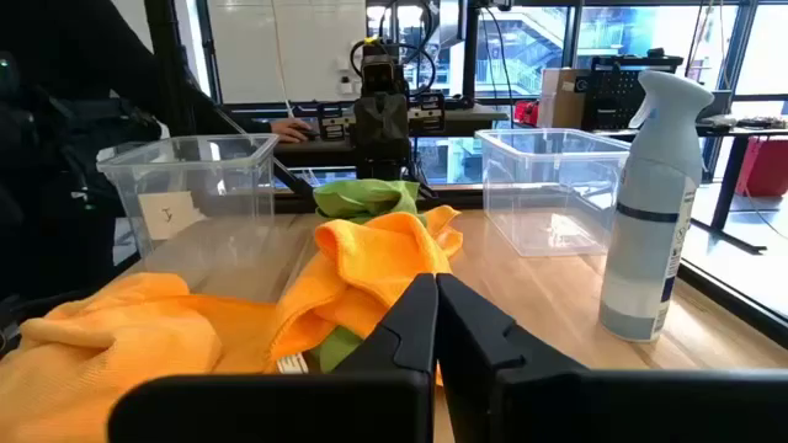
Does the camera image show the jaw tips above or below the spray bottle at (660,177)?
below
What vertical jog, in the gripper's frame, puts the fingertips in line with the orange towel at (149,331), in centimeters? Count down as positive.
12.8
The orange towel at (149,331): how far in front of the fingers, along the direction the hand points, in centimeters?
15.8
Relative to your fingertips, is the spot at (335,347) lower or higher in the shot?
lower
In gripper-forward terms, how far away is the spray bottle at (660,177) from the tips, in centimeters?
22.7
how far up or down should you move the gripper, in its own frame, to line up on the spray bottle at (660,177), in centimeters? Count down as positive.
2.5
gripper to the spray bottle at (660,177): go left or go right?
right
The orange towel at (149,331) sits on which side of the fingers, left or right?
left
